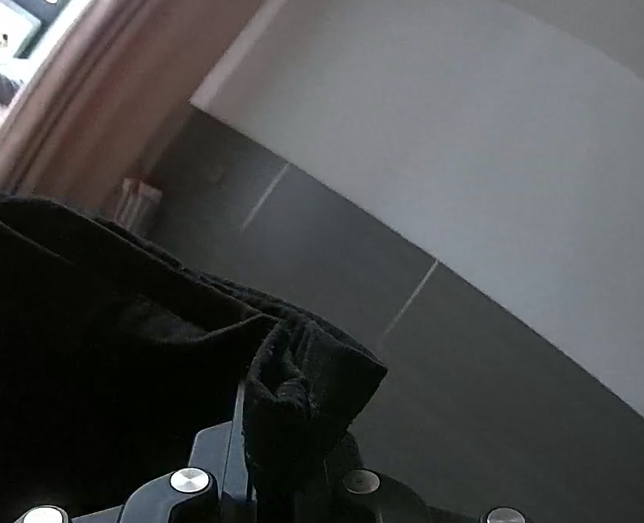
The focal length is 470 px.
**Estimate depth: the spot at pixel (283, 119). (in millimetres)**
Roughly 1853 mm.

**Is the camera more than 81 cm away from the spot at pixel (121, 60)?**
Yes.

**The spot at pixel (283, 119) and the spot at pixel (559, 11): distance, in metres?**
Roughly 1.228 m.

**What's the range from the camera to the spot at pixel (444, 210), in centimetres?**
Roughly 161.4 cm.

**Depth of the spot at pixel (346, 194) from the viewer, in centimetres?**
Roughly 172.3 cm.

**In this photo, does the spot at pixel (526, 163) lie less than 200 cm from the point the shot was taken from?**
Yes.

